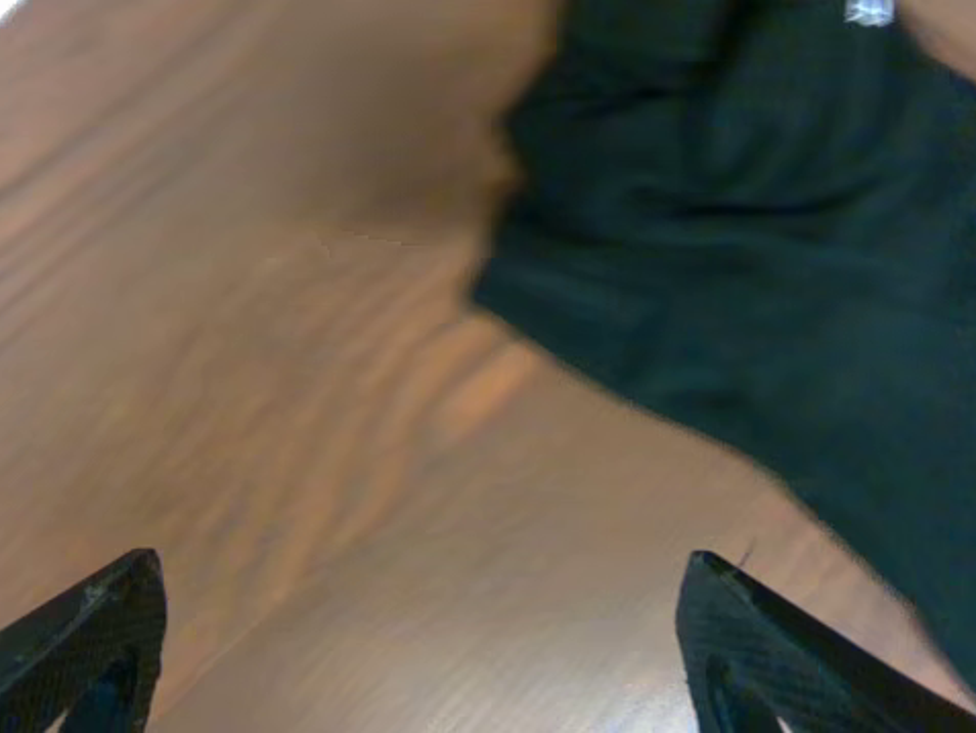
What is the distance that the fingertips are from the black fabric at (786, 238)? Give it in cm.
24.4 centimeters
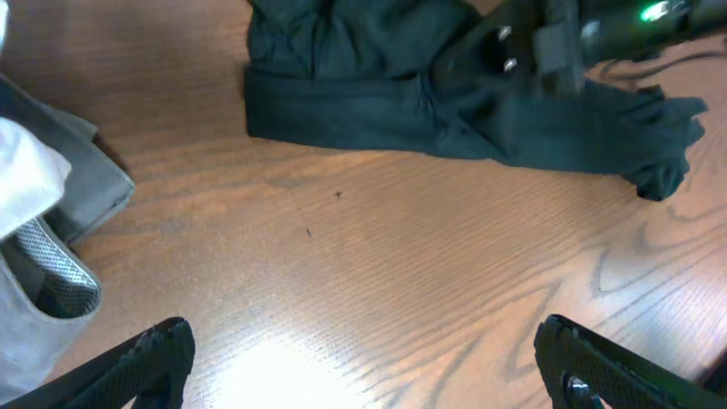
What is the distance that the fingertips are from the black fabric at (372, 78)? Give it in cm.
26.6 centimeters
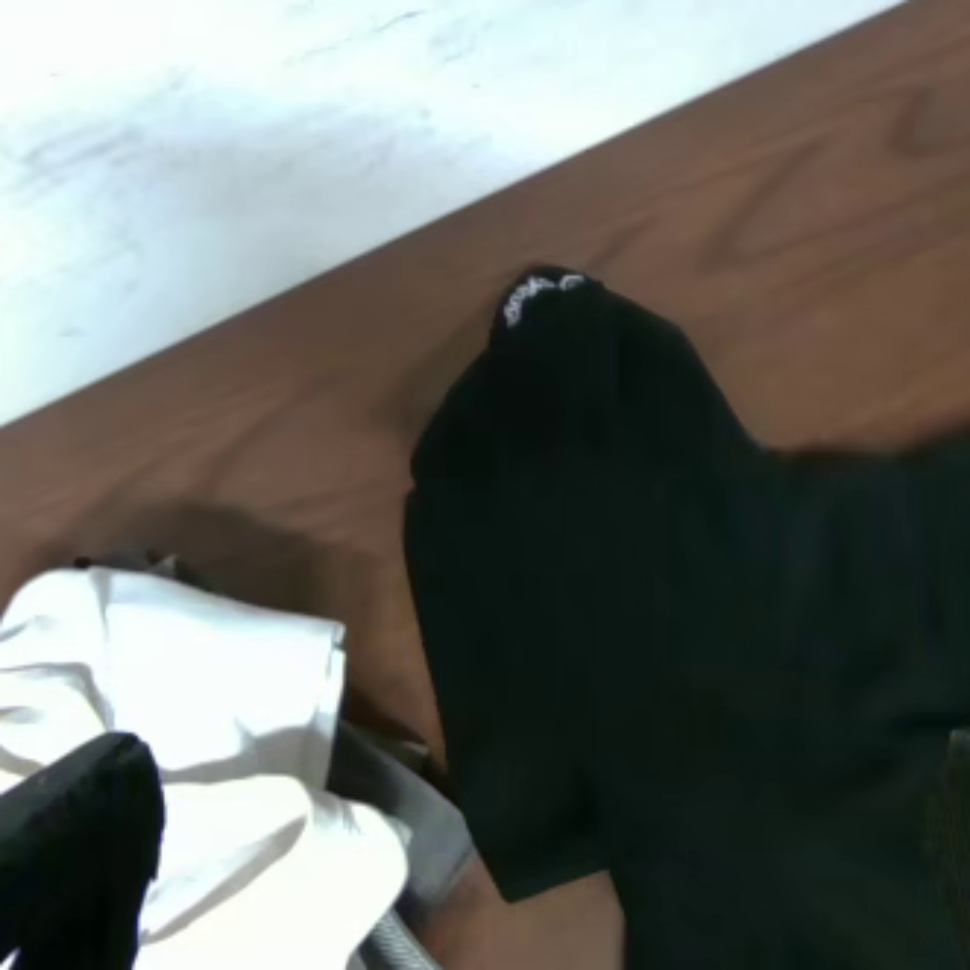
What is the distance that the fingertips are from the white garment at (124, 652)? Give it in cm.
30.9 centimeters
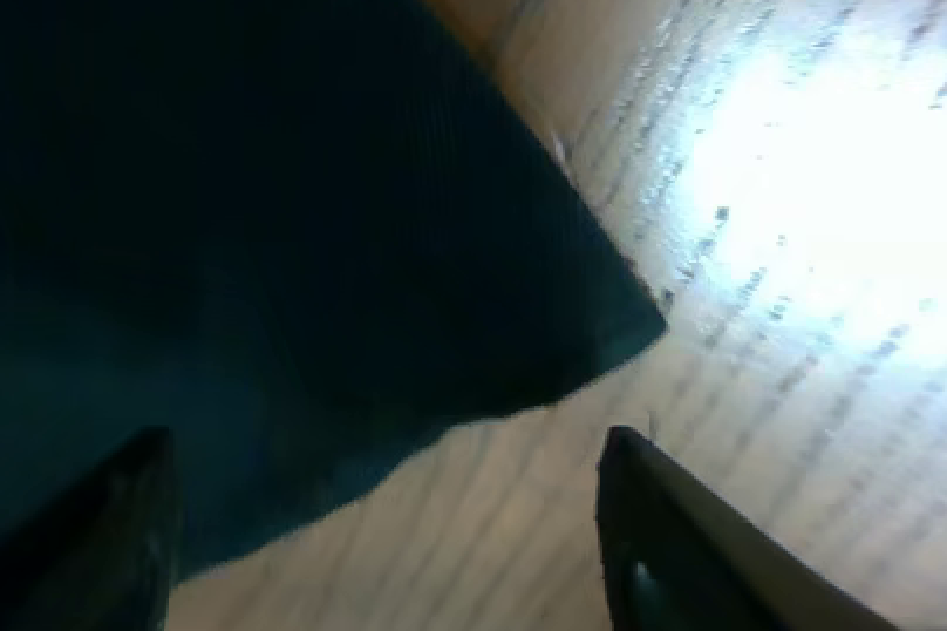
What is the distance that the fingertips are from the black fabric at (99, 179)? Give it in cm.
5.5 centimeters
